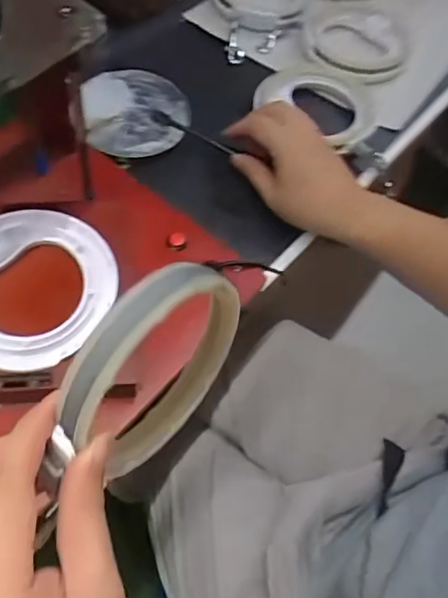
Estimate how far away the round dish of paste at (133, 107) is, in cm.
58.7
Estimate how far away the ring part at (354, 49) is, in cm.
63.6
